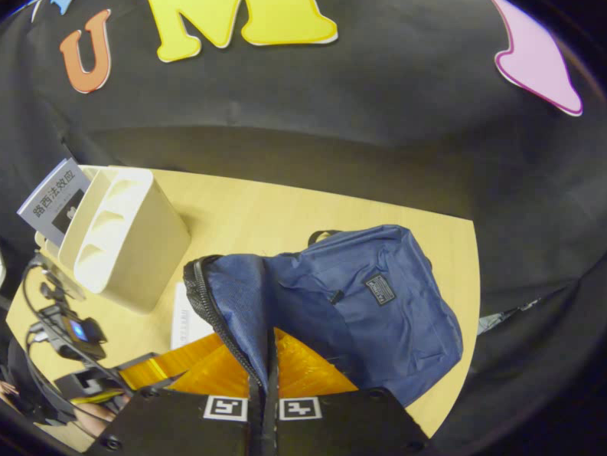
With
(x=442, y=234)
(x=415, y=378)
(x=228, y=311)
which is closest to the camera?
(x=228, y=311)

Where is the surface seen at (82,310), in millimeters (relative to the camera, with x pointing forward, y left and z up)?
(367, 503, -227)

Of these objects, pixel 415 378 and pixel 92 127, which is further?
pixel 92 127

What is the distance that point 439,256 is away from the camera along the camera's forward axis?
395 millimetres

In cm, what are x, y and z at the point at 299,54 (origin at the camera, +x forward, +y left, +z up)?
(27.2, -0.6, 28.1)

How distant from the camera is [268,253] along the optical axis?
0.431 metres

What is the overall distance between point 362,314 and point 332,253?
107mm

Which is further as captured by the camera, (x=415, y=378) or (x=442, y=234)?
(x=442, y=234)

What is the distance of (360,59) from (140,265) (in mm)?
479

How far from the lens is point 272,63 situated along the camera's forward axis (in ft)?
0.969

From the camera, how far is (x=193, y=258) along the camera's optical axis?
17.22 inches

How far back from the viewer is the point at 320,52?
0.852 ft

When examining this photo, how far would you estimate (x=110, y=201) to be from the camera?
1.055 feet

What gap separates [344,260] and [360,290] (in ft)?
0.170

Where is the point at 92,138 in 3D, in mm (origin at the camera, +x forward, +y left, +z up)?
(522, 666, 335)

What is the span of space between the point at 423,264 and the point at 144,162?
71.7 cm

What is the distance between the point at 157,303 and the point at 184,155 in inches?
15.09

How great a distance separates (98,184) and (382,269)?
552mm

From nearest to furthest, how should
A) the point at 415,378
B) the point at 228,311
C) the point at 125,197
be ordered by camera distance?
the point at 228,311, the point at 415,378, the point at 125,197

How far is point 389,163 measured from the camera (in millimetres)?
381

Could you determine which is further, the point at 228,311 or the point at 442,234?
the point at 442,234

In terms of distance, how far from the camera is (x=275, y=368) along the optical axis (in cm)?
9.6

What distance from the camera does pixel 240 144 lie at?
44.7cm
